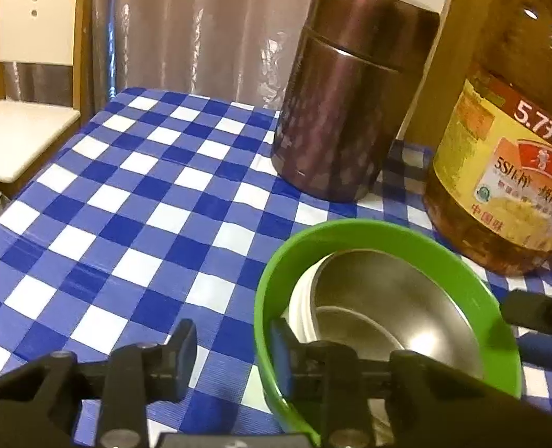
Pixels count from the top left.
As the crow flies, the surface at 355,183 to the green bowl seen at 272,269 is 214 millimetres.
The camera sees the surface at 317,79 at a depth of 311 millimetres.
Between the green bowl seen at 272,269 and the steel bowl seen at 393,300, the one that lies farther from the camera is the steel bowl.
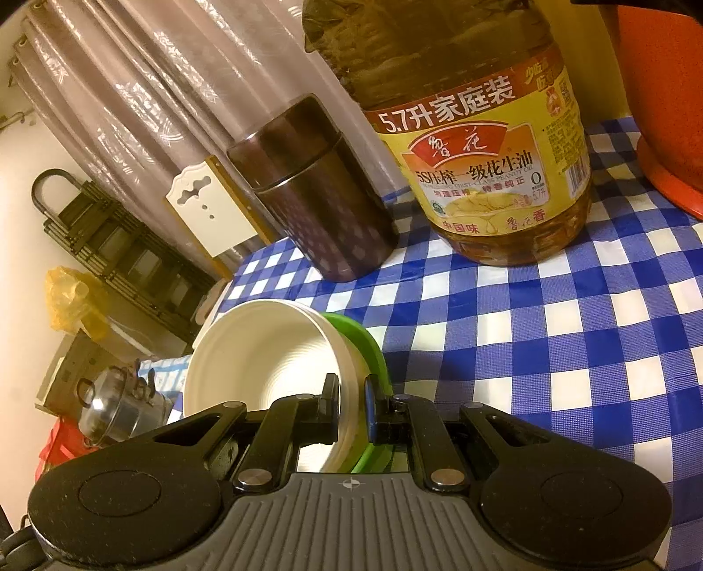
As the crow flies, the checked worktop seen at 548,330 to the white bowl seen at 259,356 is 202 millimetres.
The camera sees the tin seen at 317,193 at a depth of 310 millimetres.
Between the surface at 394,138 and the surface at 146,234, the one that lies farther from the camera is the surface at 146,234.
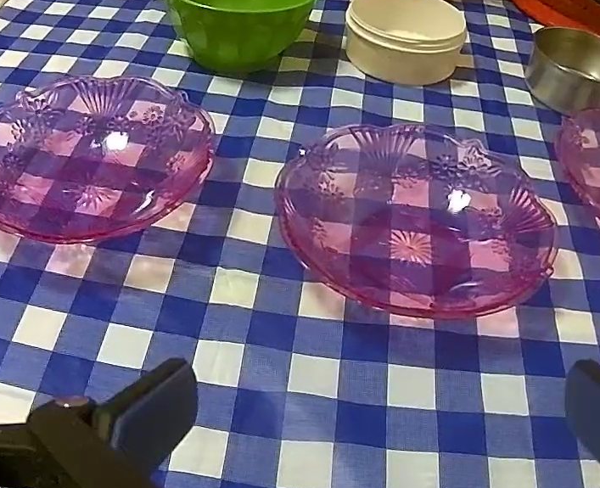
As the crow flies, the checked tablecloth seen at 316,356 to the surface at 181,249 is 119 millimetres.
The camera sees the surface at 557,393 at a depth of 349 millimetres.
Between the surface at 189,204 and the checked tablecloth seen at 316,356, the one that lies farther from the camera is the surface at 189,204.
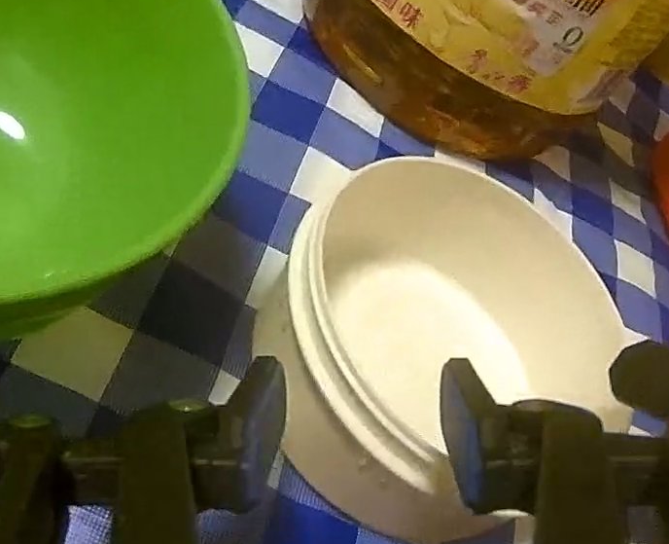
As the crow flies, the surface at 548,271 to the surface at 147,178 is 143 millimetres.
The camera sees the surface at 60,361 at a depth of 192 millimetres.
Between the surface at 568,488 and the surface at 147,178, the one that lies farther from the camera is the surface at 147,178.
